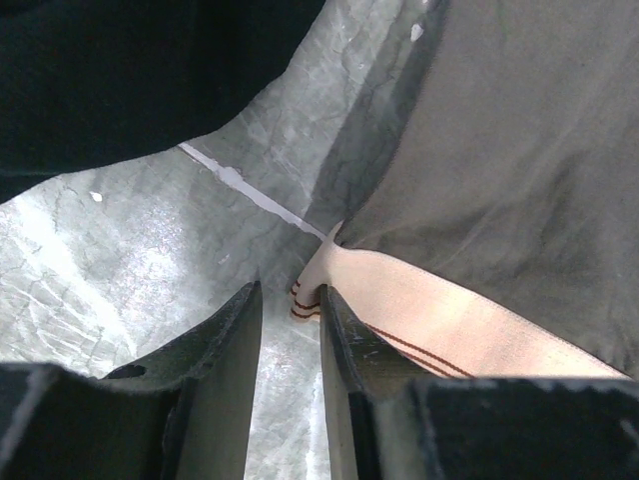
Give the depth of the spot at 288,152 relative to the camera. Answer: 5.4 inches
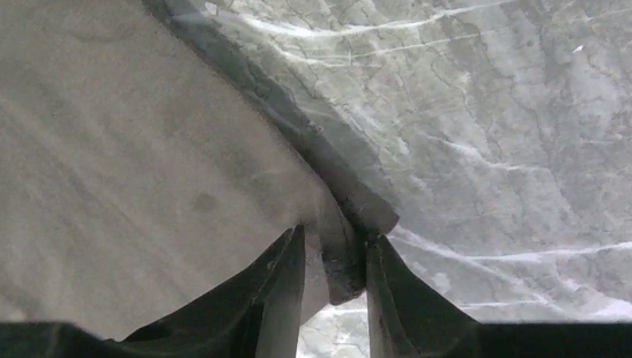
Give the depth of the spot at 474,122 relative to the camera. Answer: 5.2 inches
